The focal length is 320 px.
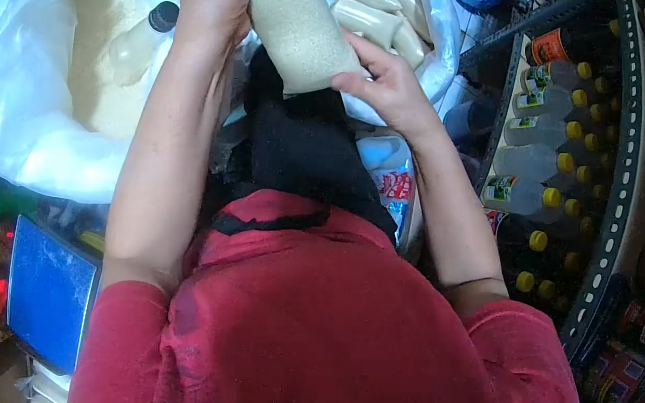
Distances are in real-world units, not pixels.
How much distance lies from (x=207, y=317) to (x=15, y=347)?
0.880m

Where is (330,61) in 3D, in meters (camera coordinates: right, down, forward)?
(0.010, -0.118, 0.253)

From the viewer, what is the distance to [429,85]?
0.532m

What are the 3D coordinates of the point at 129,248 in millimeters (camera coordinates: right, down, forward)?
(-156, 39, 224)

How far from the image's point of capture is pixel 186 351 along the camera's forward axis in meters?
0.184

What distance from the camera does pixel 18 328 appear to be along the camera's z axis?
0.439 meters

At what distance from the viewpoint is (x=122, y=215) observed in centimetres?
21.8

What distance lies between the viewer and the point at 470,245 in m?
0.314

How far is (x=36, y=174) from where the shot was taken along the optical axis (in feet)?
0.762

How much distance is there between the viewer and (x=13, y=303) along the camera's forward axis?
430 mm

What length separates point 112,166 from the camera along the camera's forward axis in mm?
252

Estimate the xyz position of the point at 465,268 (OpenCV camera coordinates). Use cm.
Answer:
(15.6, 7.1, 31.7)

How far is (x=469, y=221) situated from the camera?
0.315 meters

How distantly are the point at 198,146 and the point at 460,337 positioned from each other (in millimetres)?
243
